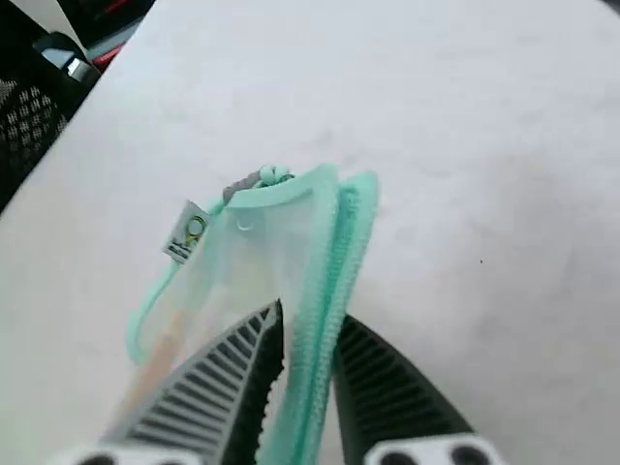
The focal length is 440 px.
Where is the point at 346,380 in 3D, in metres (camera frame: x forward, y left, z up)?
(0.089, -0.007, -0.030)

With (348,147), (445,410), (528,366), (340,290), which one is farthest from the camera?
(348,147)

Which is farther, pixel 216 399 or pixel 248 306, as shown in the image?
pixel 248 306

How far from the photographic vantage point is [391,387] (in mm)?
83

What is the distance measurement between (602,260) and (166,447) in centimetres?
15.4

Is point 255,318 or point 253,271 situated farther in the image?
point 253,271

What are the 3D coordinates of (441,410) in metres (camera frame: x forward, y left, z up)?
(0.077, -0.023, -0.031)

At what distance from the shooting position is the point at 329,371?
0.332 feet

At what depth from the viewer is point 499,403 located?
0.491ft

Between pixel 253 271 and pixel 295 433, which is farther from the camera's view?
pixel 253 271

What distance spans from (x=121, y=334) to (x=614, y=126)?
24.7cm

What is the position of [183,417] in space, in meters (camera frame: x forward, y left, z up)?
(0.077, 0.022, -0.032)

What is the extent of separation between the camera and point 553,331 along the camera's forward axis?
0.15 m

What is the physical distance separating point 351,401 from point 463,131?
150 mm

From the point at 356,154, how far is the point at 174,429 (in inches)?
6.49

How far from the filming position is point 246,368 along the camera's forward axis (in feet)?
0.30

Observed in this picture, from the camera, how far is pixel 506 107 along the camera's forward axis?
0.638 ft

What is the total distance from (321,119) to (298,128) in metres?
0.01

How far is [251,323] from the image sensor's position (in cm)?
10.6

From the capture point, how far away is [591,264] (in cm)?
15.6

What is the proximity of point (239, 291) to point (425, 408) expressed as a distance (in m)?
0.11

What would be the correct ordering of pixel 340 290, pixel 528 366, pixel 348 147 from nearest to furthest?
pixel 340 290, pixel 528 366, pixel 348 147

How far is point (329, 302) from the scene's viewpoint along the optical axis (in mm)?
108
